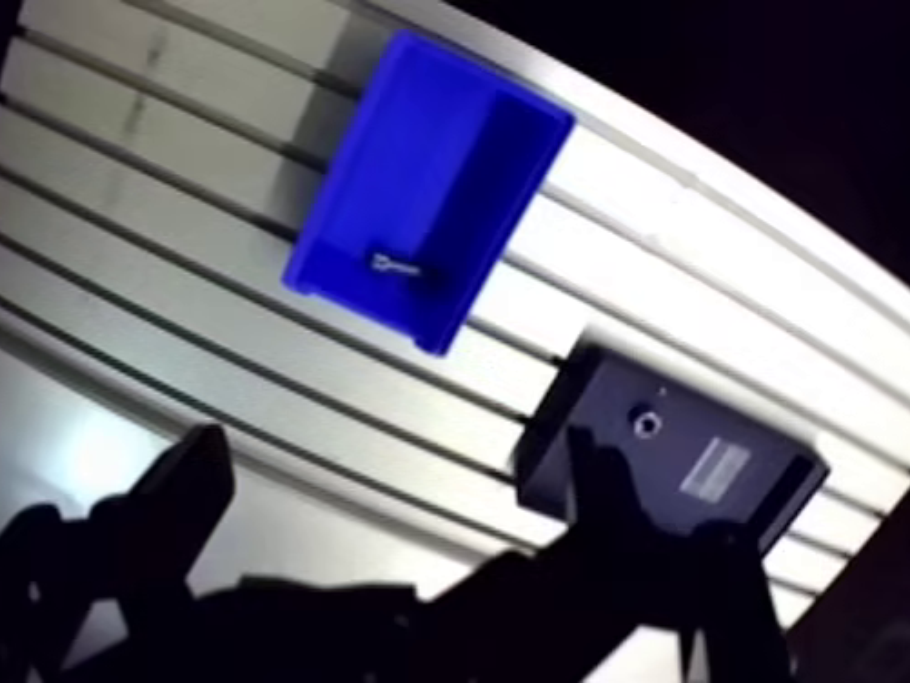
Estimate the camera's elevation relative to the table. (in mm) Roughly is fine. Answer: 427 mm.
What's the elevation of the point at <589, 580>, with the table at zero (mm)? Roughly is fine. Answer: 347 mm.
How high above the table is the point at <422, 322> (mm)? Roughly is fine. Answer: 33 mm.
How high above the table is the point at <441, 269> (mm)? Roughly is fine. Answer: 17 mm.
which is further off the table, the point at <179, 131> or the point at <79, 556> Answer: The point at <79, 556>.
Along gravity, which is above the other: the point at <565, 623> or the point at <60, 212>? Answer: The point at <565, 623>.
